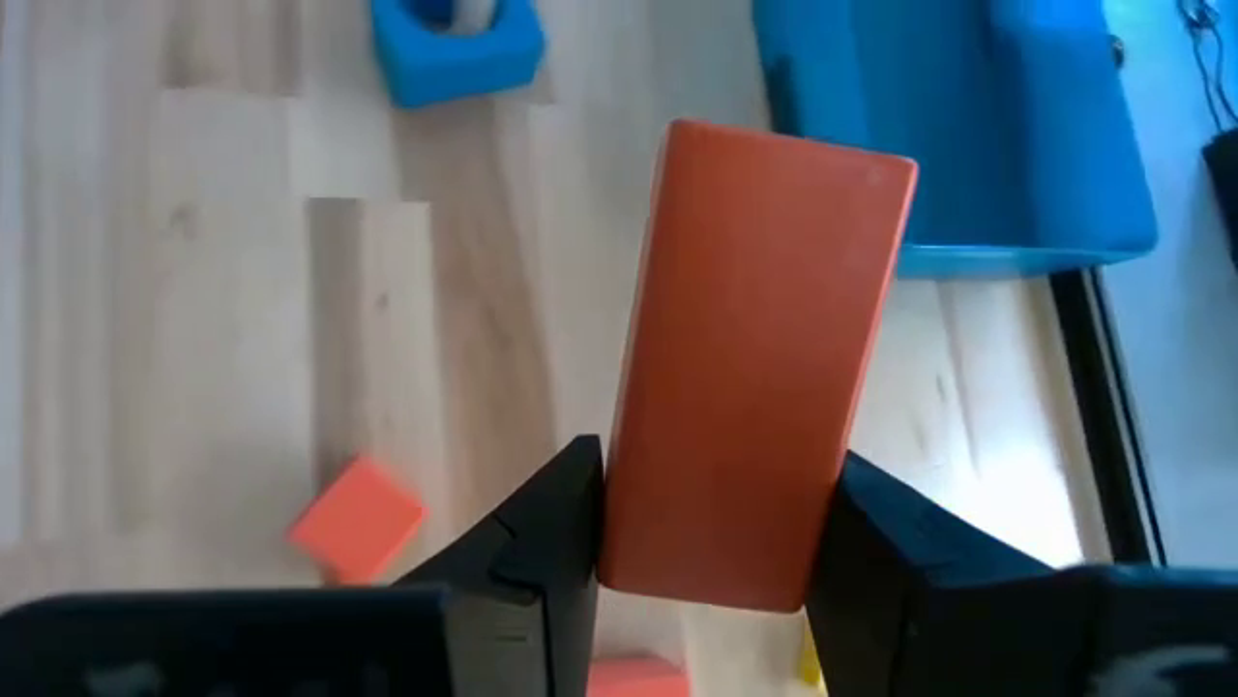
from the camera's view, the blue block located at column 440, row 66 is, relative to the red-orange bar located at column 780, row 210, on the left.
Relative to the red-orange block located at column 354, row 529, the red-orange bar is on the right in the image.
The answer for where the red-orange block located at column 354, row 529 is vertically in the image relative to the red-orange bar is down.
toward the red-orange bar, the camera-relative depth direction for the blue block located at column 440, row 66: closer
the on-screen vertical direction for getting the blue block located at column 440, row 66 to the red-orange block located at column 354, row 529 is down
